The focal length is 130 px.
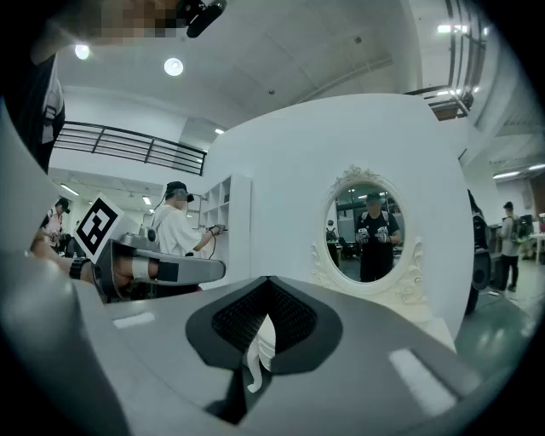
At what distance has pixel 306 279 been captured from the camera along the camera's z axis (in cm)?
85.0

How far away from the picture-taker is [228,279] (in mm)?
1159

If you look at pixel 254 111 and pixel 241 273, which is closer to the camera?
pixel 241 273

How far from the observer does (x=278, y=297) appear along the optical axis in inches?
3.45

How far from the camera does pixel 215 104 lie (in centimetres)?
344.5

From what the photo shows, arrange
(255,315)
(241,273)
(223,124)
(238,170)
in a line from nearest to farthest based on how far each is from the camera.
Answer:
(255,315) → (241,273) → (238,170) → (223,124)

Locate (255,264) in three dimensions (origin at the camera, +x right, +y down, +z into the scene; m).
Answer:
(-0.155, 0.498, 1.251)

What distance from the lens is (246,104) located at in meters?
3.843

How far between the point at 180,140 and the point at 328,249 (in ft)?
15.691

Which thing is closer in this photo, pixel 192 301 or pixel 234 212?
pixel 192 301

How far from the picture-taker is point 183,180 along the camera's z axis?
294.0 centimetres

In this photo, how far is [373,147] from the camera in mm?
591

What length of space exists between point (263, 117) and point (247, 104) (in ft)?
12.220

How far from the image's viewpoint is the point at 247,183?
1.428 metres

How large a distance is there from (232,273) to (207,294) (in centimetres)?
127.1

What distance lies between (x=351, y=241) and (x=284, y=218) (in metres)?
0.543

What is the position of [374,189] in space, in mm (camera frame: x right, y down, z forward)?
(565, -141, 592)
